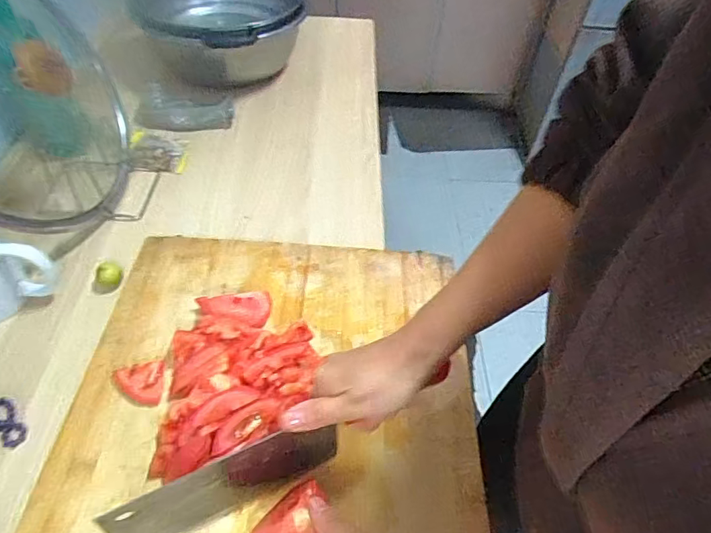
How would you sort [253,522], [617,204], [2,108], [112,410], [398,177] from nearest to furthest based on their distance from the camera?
[617,204], [253,522], [112,410], [2,108], [398,177]

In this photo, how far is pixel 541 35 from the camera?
191.0cm

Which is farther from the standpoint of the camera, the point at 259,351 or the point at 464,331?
the point at 259,351

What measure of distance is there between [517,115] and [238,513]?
80.57 inches

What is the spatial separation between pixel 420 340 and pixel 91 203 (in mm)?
497

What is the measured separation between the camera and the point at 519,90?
2.051m

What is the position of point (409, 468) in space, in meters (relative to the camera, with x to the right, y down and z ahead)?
(0.046, 0.173, 0.424)

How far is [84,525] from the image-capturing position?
380mm

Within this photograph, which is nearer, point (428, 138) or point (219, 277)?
point (219, 277)

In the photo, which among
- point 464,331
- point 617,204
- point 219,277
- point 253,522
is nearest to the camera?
point 617,204

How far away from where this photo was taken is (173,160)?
68.1 cm

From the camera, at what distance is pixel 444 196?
70.54 inches

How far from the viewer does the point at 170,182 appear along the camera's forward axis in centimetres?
65.0

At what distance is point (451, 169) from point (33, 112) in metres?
1.454

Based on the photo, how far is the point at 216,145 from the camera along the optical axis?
71.5 cm

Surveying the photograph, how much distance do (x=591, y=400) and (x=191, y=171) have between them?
24.51 inches

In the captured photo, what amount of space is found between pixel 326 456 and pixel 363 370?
122mm

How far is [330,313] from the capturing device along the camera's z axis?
0.519m

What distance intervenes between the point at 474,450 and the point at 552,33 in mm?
1950

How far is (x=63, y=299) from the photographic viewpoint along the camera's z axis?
53.7 centimetres

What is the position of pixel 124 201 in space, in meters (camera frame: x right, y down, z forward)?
(-0.295, -0.084, 0.624)

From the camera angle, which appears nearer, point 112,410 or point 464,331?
point 464,331

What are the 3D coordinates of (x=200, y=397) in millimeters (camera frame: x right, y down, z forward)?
(-132, 111, 420)
